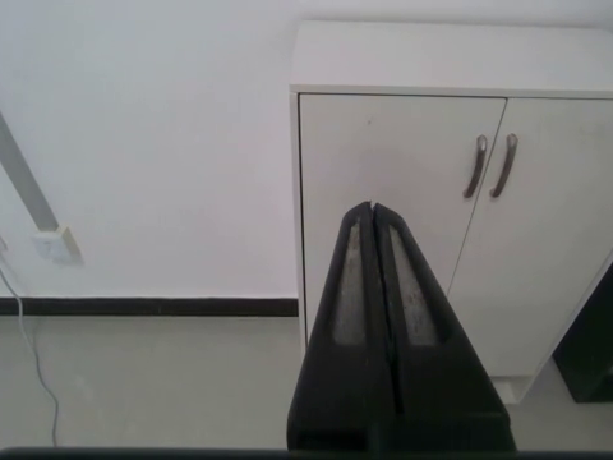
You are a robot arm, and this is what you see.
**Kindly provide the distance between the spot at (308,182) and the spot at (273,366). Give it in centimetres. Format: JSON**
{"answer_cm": 68.6}

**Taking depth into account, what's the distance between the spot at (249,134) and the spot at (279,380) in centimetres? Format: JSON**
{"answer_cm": 61.5}

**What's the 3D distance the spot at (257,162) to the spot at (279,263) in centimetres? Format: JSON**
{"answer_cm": 30.1}

